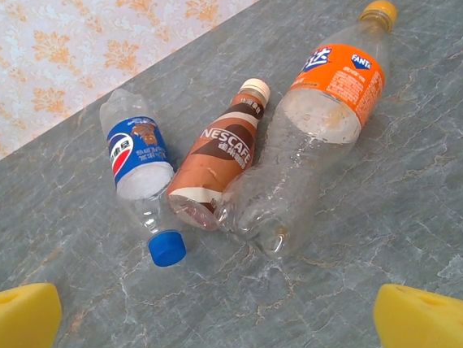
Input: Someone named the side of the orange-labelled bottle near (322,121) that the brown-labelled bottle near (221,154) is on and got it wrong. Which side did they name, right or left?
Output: right
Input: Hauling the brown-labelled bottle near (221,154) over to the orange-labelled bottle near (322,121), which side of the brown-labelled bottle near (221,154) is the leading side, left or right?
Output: right
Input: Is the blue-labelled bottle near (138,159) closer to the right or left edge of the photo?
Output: left
